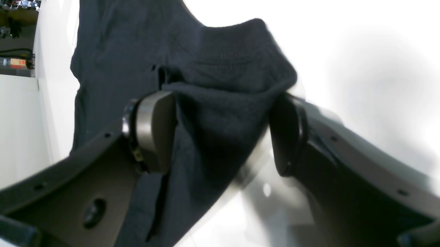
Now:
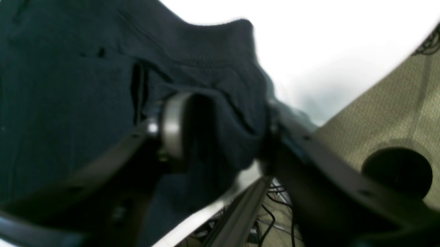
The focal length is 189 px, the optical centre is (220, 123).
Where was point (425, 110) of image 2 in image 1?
out of view
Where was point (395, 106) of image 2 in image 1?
out of view
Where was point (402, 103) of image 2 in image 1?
out of view
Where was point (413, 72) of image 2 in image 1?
out of view
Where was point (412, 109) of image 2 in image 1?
out of view
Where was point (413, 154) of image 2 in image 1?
out of view
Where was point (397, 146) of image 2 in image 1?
out of view
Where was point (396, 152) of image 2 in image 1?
out of view
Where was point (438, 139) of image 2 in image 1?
out of view
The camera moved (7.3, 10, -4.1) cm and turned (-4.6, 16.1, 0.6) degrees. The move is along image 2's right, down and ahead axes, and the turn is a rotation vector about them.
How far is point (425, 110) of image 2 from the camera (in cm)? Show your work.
Match in image 1: out of view, so can't triangulate
Depth ≈ 63.4 cm
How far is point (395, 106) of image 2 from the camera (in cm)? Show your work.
Match in image 1: out of view, so can't triangulate
Depth ≈ 66.6 cm
